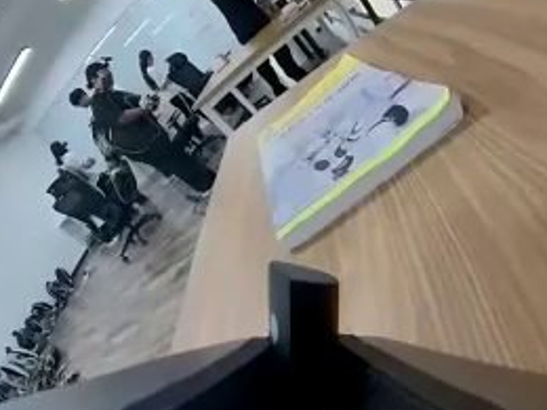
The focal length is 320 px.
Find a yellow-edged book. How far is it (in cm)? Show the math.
Position in the image: (362, 123)
Opposite edges: (267, 192), (414, 80)
Apparent span = √((414 - 267)² + (192 - 80)²) = 185 px
Real span ≈ 18.7 cm
Distance = focal length × real span / apparent span = 320 × 18.7 / 185 = 32.3 cm
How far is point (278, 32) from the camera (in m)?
1.548
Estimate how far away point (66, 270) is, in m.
4.503
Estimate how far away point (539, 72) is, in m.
0.212
